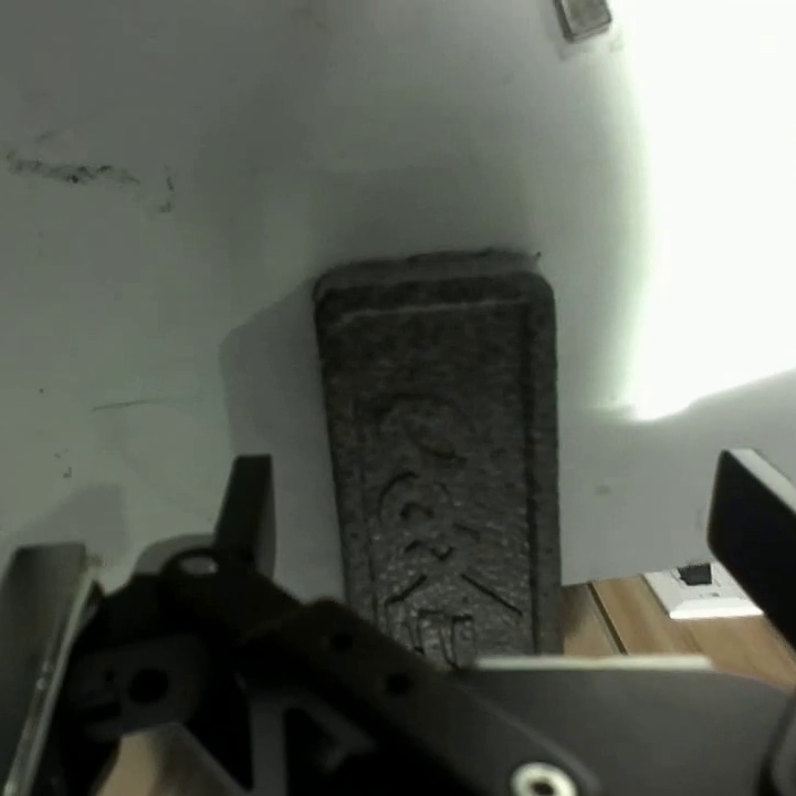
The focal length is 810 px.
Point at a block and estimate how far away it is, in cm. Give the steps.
Location: (442, 441)
Edge pixels: (332, 470), (557, 448)
Apparent span = √((557 - 332)² + (470 - 448)²) = 226 px
Actual span ≈ 4.7 cm
Distance from the camera = focal length · actual span / apparent span = 810 · 4.7 / 226 = 16.8 cm
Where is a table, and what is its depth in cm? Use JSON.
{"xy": [143, 289], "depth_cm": 20.0}
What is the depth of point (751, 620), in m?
0.708
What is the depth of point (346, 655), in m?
0.087
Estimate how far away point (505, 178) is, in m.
0.187
